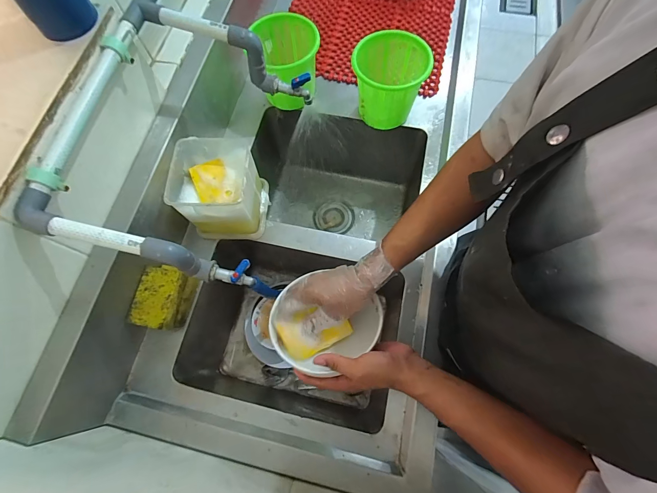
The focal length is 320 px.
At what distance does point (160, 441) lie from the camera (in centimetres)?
55.0

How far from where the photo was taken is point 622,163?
0.192m

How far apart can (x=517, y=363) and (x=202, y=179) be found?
1.903 feet

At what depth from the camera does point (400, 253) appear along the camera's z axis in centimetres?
44.9

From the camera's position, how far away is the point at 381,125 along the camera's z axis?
764 millimetres

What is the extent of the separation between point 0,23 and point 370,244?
679mm

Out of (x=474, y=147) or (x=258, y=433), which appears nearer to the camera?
(x=474, y=147)

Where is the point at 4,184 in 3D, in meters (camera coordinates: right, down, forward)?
(-0.377, -0.072, 0.377)

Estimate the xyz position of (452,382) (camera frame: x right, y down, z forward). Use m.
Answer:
(0.155, 0.170, 0.405)

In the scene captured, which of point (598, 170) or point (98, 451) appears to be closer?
point (598, 170)

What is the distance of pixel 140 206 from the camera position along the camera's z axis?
55.7 centimetres

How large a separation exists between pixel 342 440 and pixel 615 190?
54.4 centimetres

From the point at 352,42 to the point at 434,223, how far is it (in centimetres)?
70.4

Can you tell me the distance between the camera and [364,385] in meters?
0.428

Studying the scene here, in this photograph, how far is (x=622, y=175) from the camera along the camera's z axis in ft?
0.631

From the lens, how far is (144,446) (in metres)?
0.523

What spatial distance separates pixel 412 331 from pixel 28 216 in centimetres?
59.6

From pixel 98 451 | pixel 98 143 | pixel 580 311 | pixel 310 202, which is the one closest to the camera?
pixel 580 311

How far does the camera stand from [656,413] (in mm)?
166

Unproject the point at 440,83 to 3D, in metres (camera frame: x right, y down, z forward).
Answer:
(0.284, -0.414, 0.823)

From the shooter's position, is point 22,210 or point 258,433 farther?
point 258,433

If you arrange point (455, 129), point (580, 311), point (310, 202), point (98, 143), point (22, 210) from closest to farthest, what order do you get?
point (580, 311)
point (22, 210)
point (98, 143)
point (455, 129)
point (310, 202)

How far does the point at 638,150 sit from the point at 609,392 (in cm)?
14.2
